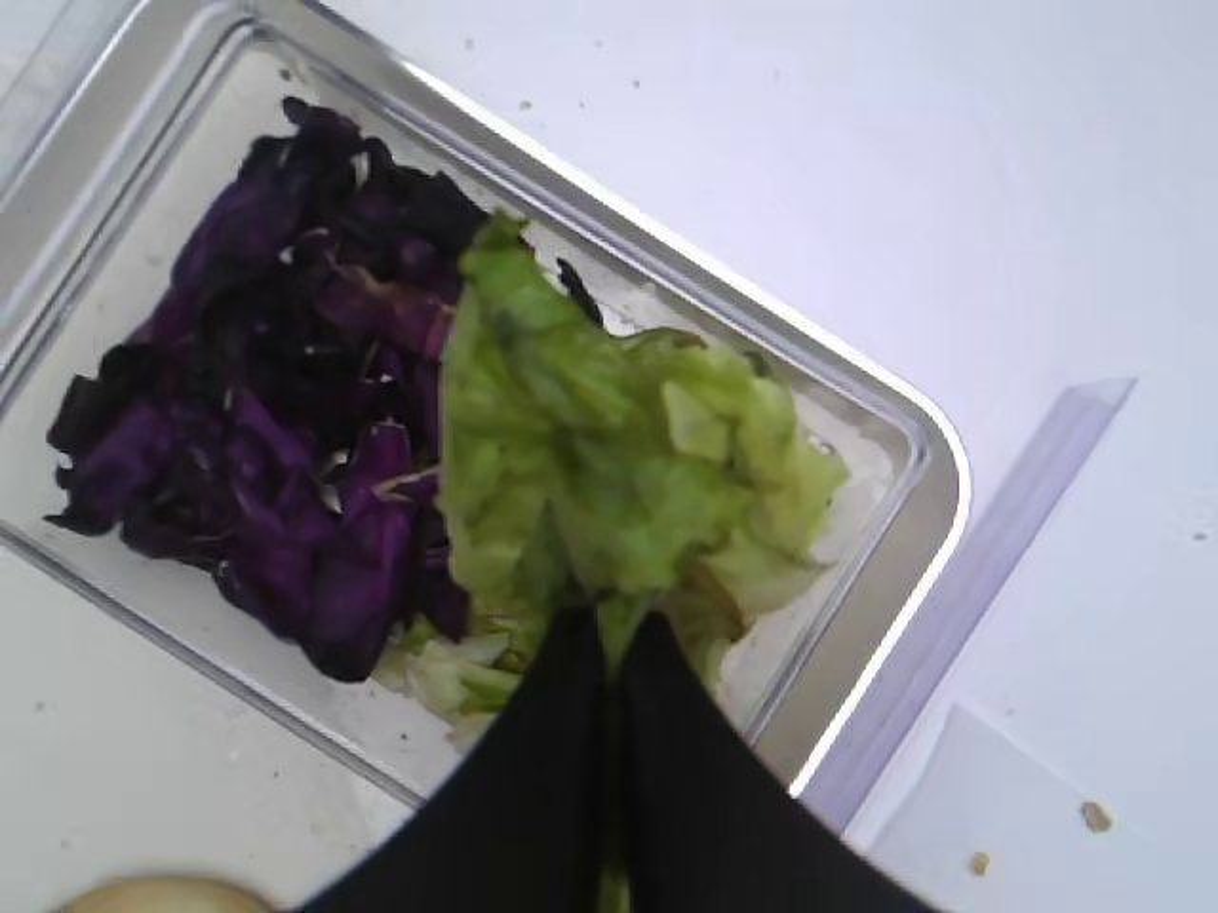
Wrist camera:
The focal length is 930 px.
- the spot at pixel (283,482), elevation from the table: 2.1 cm
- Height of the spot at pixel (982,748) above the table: 0.0 cm
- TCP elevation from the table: 13.9 cm
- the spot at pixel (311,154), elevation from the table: 1.9 cm
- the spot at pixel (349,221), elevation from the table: 2.0 cm
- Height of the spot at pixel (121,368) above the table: 2.4 cm
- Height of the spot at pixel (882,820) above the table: 0.0 cm
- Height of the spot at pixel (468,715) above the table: 1.8 cm
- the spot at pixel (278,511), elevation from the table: 2.2 cm
